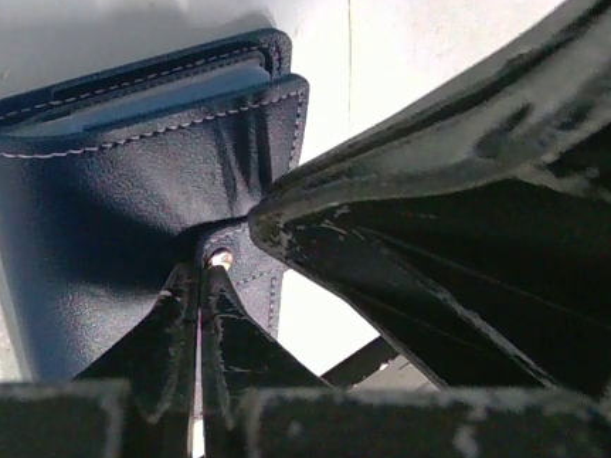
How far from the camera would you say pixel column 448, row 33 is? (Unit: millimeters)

About 185 millimeters

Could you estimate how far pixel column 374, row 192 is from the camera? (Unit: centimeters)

About 10.8 centimeters

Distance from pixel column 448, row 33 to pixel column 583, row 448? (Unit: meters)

About 0.167 meters

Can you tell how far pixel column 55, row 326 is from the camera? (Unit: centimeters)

About 13.2 centimeters

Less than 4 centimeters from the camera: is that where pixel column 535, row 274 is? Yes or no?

No

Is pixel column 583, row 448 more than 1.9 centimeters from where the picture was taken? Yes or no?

Yes

